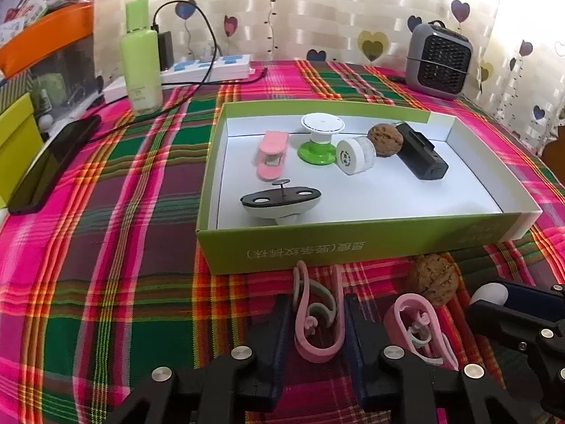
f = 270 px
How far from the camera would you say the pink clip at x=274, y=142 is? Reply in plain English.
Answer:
It's roughly 17.7cm from the lens.
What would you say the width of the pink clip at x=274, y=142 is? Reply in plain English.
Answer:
I'd estimate 2.0cm.
